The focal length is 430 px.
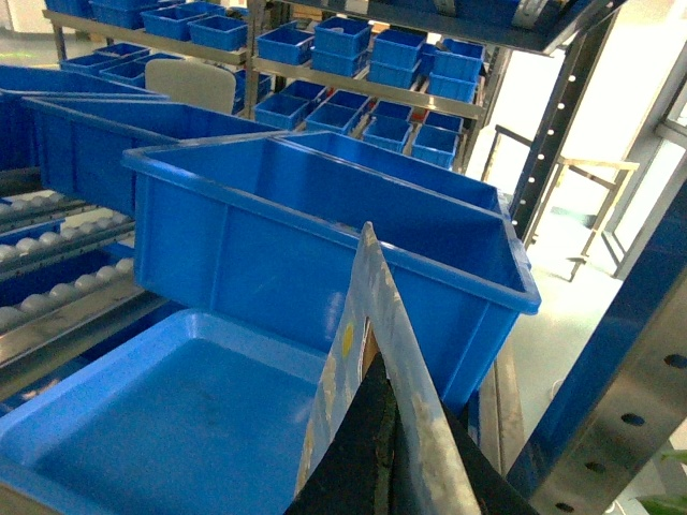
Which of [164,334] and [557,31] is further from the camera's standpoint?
[557,31]

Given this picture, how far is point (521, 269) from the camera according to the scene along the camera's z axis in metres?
0.492

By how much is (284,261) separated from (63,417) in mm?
238

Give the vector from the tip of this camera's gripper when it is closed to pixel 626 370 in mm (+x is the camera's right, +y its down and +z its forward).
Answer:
(153, 42, 155)

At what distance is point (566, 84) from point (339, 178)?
0.461m

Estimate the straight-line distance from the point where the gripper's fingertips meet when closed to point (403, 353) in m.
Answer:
0.018

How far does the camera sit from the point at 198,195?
0.461m

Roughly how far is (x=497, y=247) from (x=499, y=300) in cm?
25.0

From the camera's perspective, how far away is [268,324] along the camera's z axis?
19.61 inches

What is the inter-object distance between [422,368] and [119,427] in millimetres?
382

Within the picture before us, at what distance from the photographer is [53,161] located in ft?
2.616

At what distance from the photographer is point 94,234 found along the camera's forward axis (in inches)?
28.77

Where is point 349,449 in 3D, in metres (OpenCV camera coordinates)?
(-0.001, 0.029, 0.067)

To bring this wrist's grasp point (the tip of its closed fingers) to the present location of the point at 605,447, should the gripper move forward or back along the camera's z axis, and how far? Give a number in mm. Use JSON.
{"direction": "forward", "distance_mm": 179}

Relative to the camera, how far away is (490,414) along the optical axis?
0.467m

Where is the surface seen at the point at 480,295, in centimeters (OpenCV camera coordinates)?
(12.1, 3.1, 41.6)

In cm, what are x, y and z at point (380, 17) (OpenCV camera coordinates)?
(5.5, -53.4, 92.8)

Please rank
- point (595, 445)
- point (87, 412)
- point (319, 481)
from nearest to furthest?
1. point (319, 481)
2. point (595, 445)
3. point (87, 412)

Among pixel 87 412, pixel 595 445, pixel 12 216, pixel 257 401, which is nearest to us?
pixel 595 445

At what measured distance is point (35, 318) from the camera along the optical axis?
49.7 centimetres

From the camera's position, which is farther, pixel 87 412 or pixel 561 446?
pixel 87 412

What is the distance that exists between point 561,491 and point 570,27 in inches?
27.18

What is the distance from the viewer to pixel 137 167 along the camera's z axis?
46.2 centimetres

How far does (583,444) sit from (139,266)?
1.606 feet

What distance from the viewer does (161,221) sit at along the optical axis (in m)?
0.487

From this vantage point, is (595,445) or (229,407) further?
(229,407)

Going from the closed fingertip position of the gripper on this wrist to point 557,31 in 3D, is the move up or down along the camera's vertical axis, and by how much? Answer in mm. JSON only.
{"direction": "up", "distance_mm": 428}
